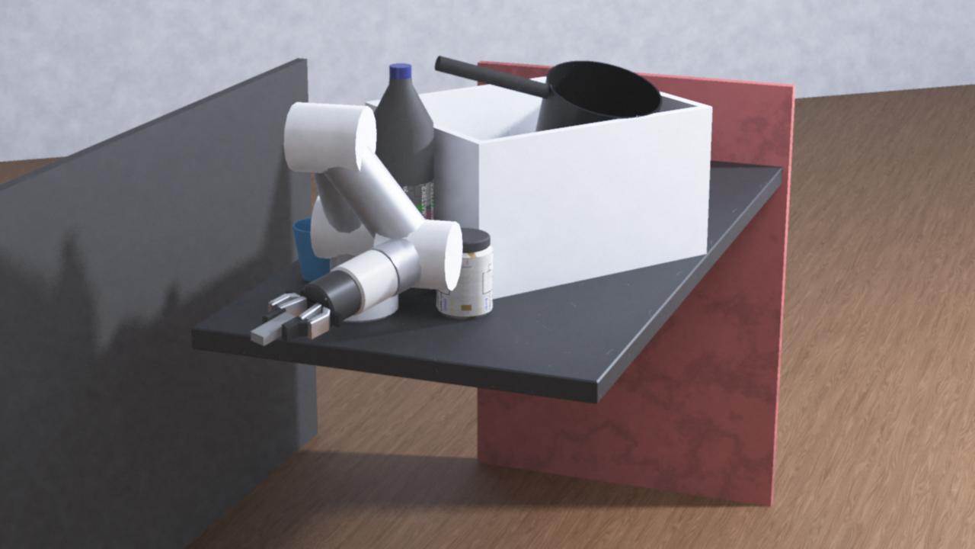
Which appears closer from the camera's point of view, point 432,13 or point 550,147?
point 550,147

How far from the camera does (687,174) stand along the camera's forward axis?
2694 mm

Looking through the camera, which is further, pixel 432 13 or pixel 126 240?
pixel 432 13

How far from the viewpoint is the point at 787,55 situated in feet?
21.684

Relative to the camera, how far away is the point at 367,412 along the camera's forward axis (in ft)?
12.640

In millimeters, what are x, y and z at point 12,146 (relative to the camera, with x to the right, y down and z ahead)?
(-1468, -397, 5795)

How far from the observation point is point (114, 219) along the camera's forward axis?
292.2 centimetres

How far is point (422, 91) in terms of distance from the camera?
6.192 metres

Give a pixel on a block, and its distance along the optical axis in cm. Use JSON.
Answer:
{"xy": [270, 329], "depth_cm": 218.2}

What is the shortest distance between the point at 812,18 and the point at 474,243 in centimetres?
439.9

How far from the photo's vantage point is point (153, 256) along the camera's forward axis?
3.049 m

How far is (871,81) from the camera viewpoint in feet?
22.161

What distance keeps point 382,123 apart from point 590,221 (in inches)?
13.08

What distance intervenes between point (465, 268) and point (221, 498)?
1110 millimetres

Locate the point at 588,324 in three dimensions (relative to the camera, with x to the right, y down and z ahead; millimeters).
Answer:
(132, 65, 2457)

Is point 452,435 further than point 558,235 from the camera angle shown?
Yes

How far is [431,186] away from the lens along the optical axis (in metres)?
2.547

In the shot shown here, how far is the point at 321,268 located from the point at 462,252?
0.855ft
